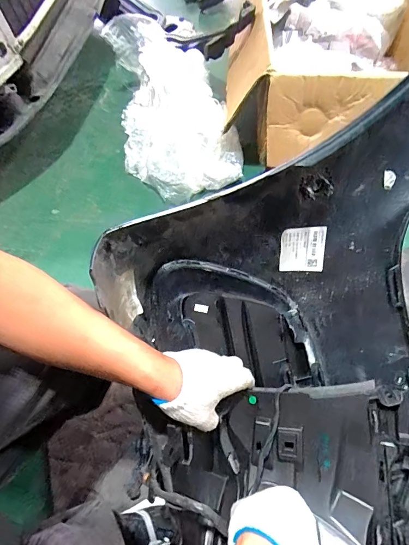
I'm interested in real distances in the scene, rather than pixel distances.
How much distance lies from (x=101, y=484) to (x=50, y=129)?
1.196m

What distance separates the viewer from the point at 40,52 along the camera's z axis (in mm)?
1038

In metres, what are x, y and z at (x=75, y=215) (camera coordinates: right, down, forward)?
(-0.389, -0.172, 1.032)

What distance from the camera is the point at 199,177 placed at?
1011mm

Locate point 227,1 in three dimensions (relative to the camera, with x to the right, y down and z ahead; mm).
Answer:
(100, -1196, 1513)

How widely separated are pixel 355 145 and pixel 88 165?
0.944m

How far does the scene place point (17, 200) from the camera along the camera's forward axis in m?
1.037

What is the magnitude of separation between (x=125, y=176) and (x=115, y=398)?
2.253ft

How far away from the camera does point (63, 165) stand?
1150mm

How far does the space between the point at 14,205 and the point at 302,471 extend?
1.007 metres

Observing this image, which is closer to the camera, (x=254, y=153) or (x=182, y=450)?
(x=182, y=450)

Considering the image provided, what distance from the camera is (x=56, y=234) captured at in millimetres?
1003

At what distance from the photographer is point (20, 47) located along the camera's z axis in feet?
3.142

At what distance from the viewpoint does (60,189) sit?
1091mm

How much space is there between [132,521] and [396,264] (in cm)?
61.5

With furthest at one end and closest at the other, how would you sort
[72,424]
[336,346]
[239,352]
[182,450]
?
[72,424]
[336,346]
[239,352]
[182,450]

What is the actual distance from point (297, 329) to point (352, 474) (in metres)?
0.217

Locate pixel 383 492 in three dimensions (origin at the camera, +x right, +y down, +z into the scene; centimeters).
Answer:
(23.1, 28.5, 44.4)

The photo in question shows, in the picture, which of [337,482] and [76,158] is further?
[76,158]

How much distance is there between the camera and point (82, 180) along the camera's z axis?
1.114 meters

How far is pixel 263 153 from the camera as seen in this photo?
1019mm

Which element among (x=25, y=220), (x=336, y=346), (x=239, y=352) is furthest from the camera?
(x=25, y=220)
